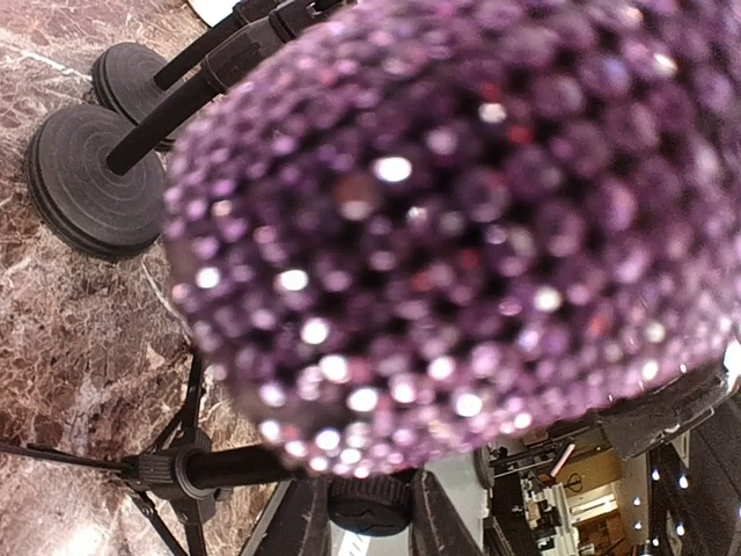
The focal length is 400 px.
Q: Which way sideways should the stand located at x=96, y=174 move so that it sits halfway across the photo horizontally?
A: Right.
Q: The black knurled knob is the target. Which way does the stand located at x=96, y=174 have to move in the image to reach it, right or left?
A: Right.
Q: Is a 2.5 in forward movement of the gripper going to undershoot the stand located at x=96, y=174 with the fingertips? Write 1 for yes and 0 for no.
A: 1
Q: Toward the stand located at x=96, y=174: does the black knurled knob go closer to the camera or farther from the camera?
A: Farther.
